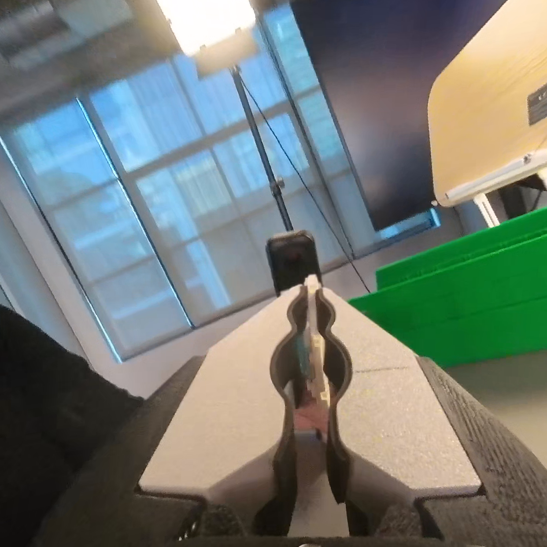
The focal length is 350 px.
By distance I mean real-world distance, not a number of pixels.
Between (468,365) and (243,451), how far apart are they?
0.331 m

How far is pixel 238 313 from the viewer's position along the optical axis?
3.099 metres

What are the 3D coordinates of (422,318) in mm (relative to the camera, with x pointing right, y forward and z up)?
(151, 336, -48)

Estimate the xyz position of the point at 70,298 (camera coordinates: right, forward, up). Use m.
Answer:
(-1.688, 3.230, -0.261)

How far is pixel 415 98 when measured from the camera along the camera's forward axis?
152.7cm

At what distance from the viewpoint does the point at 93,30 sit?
2.467 m

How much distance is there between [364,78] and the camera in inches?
60.99

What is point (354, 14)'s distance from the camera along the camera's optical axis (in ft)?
5.040

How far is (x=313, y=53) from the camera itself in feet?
5.151

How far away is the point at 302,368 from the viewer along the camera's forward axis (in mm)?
134

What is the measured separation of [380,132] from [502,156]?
1107mm

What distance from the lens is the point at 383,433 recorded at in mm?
68

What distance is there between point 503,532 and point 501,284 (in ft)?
0.961

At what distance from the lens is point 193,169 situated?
314.6 cm

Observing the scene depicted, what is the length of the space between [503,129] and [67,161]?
3411 mm

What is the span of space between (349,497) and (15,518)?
0.297 m

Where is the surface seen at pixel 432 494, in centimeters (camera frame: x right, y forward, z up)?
(2.8, 5.5, -4.0)
